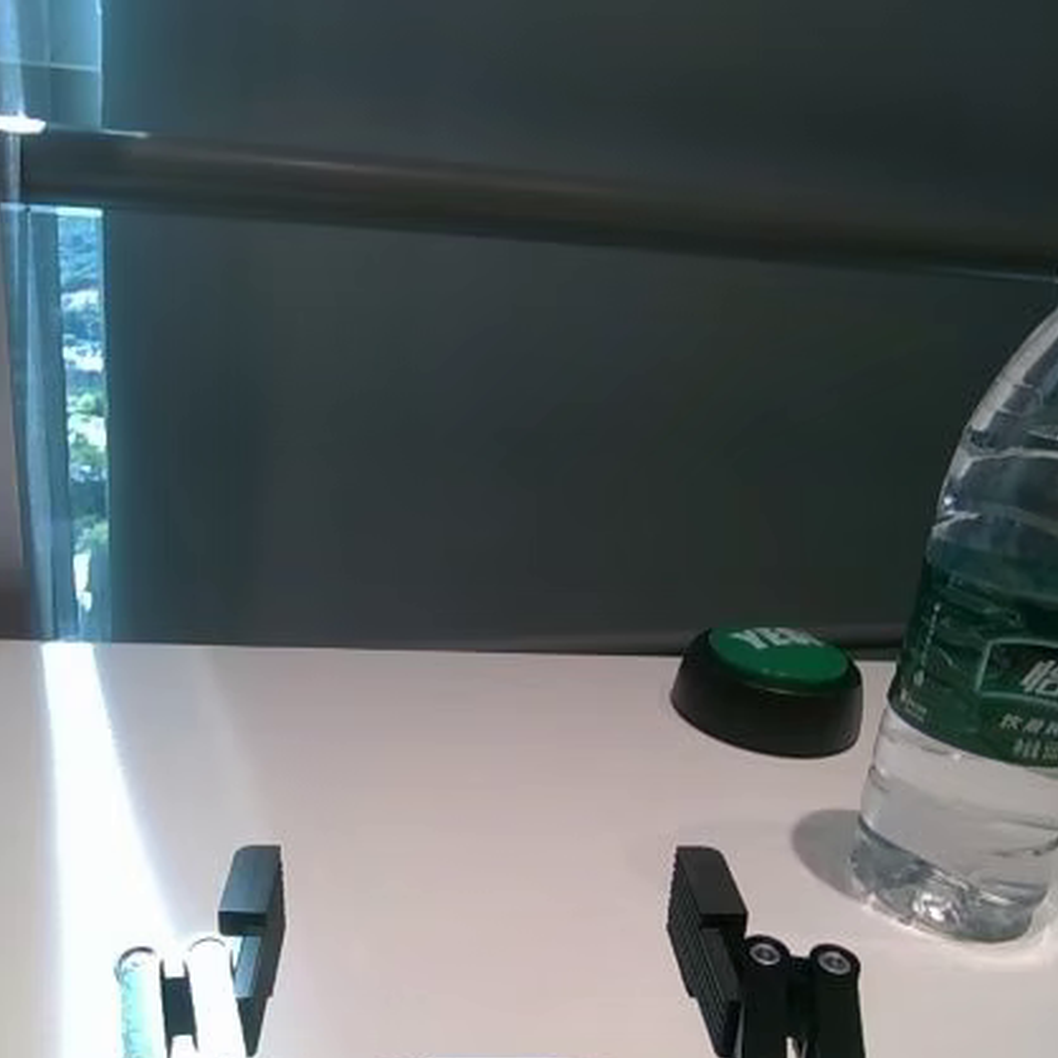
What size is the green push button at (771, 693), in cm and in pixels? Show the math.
Actual size: about 8.4 cm
Edge pixels: (672, 693), (861, 693)
Size in the image = 861 - 672 = 189 px
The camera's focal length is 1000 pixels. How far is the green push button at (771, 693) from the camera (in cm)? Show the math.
Distance from the camera = focal length * actual size / size in the image = 1000 * 8.4 / 189 = 44.4 cm
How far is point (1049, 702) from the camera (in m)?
0.290
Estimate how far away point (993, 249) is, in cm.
79.6
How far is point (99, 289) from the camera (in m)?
0.873
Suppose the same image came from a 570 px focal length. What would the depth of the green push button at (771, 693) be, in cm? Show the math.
Distance from the camera = focal length * actual size / size in the image = 570 * 8.4 / 189 = 25.3 cm
